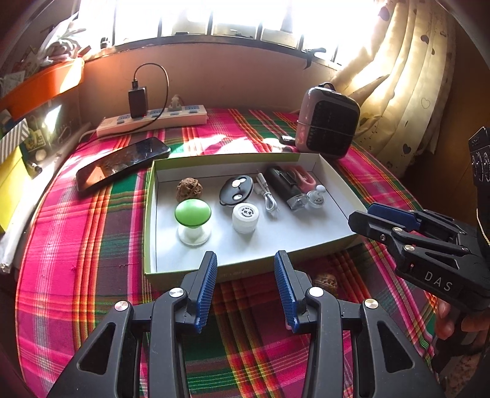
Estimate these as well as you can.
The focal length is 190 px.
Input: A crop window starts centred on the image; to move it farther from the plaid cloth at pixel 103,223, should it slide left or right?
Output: Right.
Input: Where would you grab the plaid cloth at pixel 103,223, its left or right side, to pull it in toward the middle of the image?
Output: Right.
